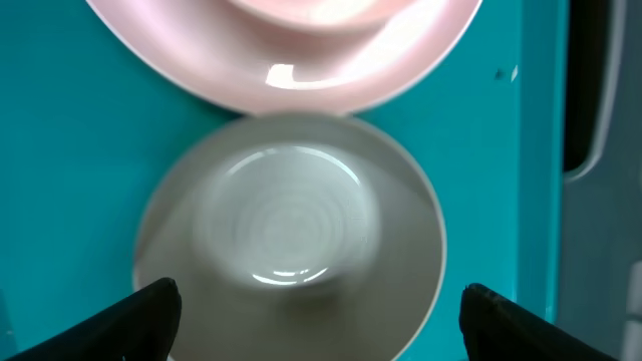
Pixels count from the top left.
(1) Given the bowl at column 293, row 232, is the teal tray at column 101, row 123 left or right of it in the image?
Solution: left
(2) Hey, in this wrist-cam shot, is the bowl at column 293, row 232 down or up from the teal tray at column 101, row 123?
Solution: down
